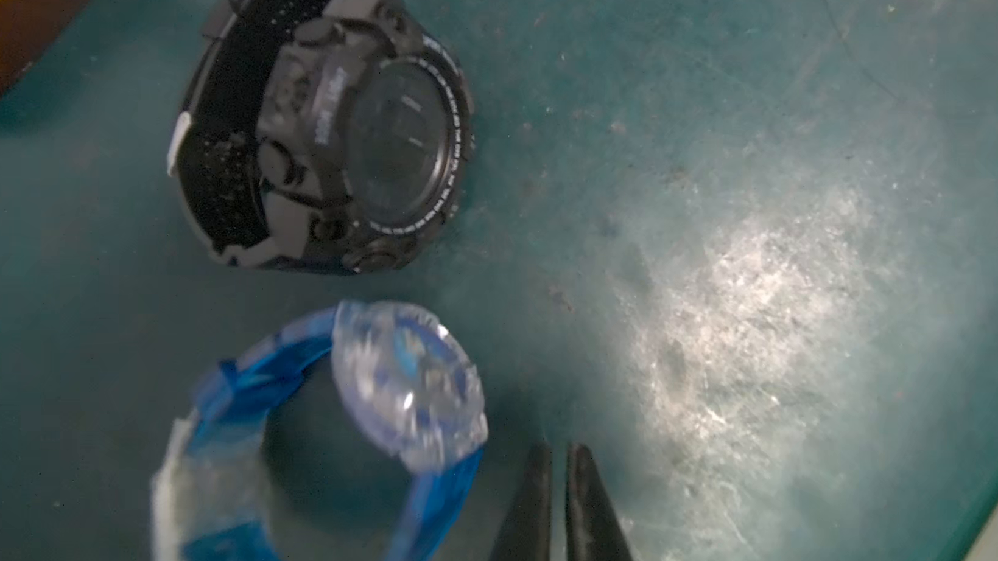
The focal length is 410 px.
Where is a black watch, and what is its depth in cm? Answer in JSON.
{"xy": [336, 119], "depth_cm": 7.4}
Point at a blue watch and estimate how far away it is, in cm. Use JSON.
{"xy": [324, 454], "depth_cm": 11.4}
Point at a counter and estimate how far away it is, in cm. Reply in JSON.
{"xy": [804, 107], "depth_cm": 11.8}
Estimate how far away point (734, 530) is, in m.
0.112
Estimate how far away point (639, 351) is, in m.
0.115
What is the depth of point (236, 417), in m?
0.109
